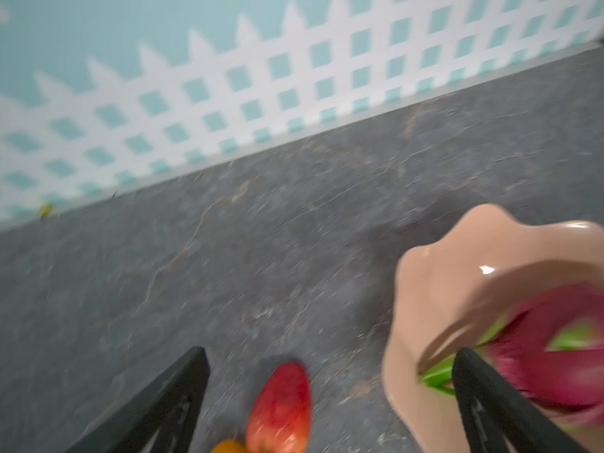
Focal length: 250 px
Input: Would the part of the bowl seen at (x=498, y=260) be in the half of this photo touching the neighbouring image if the neighbour went on the right?
Output: yes
Input: If the hand sits mid-frame, which side of it, left or right, has less room to spare because of the dragon fruit seen at (x=581, y=348)?
Output: right
Input: With x increasing rightward, is the step dx from the image centre to the bowl seen at (x=498, y=260) positive?
Output: yes
